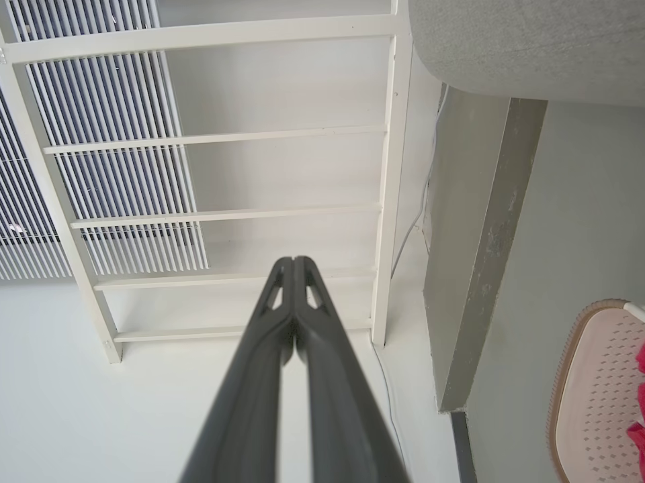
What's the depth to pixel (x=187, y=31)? 641 millimeters
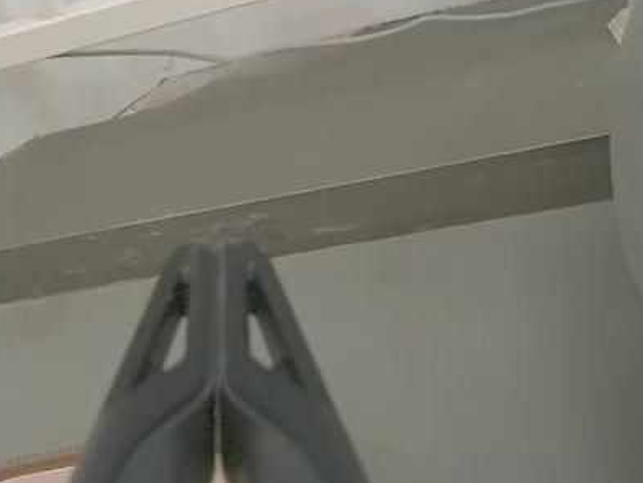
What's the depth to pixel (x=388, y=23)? 1034 millimeters
